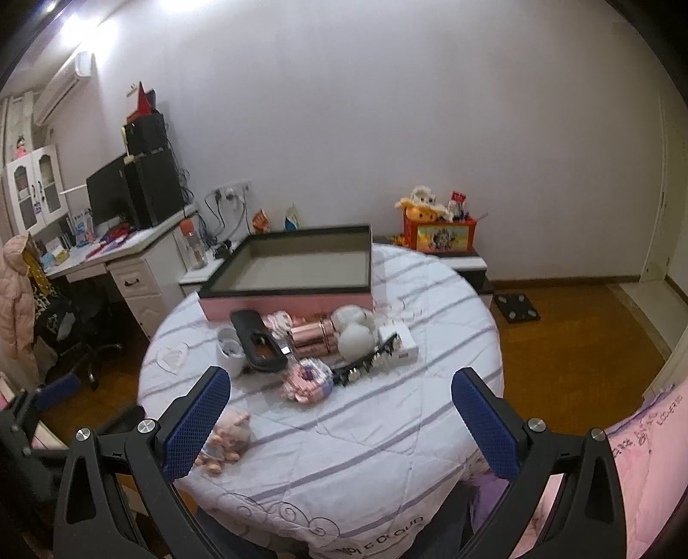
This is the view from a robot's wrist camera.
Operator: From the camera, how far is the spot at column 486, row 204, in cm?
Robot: Approx. 126.2 cm.
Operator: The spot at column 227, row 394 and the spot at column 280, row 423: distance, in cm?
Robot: Approx. 18.2 cm.
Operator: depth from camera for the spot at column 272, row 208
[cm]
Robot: Approx. 135.6 cm.
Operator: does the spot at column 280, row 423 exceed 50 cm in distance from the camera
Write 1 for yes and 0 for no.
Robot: 0
